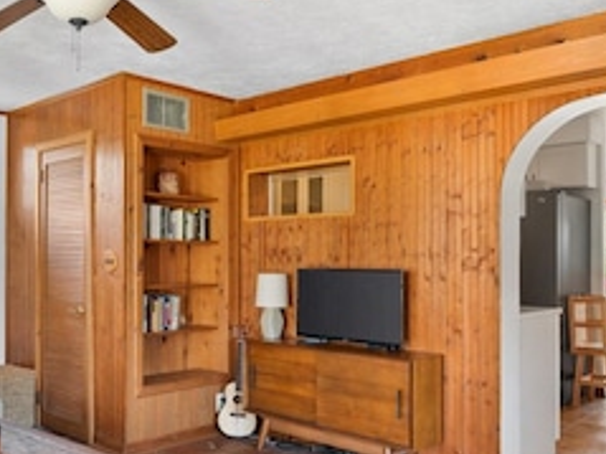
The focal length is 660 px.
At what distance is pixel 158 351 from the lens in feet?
15.8

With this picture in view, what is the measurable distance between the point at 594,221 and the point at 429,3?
409 centimetres

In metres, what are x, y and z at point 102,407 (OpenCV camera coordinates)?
(-1.34, 1.19, 4.17)

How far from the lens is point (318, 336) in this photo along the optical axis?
4333 mm

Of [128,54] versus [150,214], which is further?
[150,214]

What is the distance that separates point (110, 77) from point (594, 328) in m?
4.30

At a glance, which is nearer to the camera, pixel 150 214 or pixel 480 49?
pixel 480 49

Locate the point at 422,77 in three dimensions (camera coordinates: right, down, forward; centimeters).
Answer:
(61, -81, 378)

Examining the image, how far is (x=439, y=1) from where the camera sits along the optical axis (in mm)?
3121

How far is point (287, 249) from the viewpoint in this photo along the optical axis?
4.71m

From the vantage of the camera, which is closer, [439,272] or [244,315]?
[439,272]

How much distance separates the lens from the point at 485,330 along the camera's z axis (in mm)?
3839

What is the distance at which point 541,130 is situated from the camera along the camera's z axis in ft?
12.4

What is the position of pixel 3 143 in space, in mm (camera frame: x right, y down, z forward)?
(-2416, -669, 4994)

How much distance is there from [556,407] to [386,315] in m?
1.33

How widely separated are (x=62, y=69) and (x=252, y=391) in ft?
7.89

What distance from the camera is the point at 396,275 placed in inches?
158

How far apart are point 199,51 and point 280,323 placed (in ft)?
6.19

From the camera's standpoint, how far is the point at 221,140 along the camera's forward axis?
4.77 meters

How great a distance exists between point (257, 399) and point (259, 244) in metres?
1.14

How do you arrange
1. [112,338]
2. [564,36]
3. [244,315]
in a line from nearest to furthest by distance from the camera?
[564,36], [112,338], [244,315]

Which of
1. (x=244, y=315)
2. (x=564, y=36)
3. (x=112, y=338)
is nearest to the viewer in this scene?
(x=564, y=36)

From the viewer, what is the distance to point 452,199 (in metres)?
3.97
